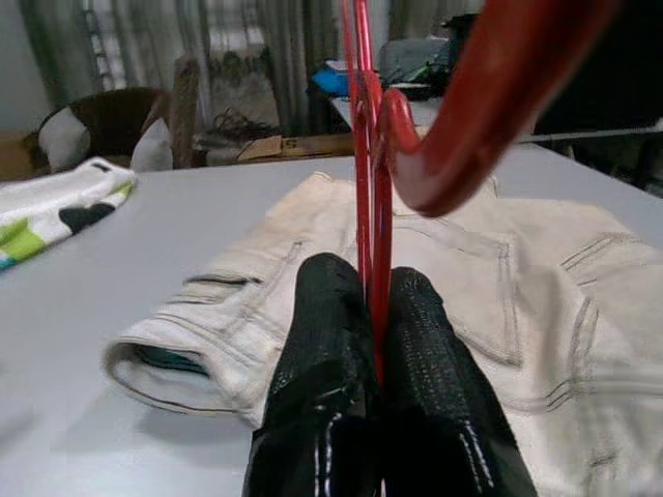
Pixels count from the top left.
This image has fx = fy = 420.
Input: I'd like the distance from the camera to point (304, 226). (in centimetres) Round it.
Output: 48
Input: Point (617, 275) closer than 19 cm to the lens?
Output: no
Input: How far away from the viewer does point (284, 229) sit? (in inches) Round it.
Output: 19
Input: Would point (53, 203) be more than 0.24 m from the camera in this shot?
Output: yes
